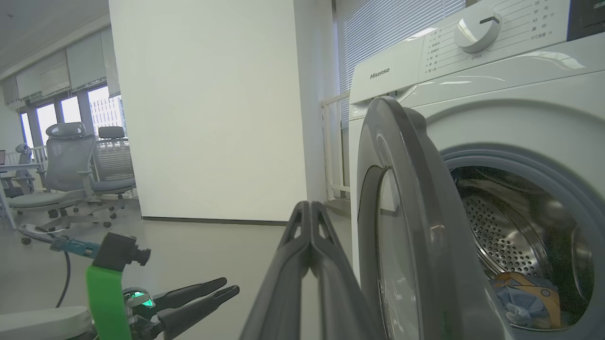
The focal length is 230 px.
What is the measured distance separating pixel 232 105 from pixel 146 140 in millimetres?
864

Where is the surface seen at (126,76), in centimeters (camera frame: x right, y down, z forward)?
(-148.0, -78.0, 187.5)

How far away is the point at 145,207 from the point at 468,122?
2.375m

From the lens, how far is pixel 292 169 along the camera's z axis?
1.614m

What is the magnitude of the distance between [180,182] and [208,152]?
1.217ft

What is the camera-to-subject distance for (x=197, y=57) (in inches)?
67.83

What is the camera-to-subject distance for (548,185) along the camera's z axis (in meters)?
0.247

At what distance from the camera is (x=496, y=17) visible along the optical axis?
0.284 meters

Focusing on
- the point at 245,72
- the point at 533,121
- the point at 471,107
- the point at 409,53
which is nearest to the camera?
the point at 533,121

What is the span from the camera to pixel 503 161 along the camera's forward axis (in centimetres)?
28.5

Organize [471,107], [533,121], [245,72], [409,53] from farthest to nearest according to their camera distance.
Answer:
[245,72], [409,53], [471,107], [533,121]

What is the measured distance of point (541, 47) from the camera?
0.795 feet

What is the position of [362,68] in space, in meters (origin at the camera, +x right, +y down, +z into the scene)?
(0.133, -0.227, 0.518)

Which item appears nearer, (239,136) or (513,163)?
(513,163)

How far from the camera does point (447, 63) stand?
0.338 metres

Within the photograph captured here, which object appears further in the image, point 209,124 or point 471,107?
point 209,124

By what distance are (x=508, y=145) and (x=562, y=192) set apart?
7.2cm

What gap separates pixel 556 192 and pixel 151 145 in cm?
232.0

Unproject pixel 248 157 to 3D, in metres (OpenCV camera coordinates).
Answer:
(-0.406, -0.083, 1.722)

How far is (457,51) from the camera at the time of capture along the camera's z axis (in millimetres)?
328

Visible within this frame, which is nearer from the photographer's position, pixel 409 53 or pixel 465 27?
pixel 465 27

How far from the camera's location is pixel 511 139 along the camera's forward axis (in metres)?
0.267

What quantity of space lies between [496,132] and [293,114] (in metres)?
1.343
